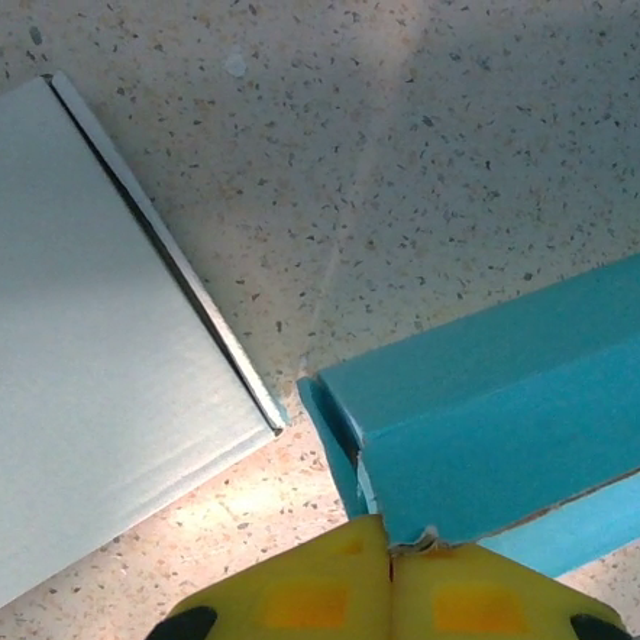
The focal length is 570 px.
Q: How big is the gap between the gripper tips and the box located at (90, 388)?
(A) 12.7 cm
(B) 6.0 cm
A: A
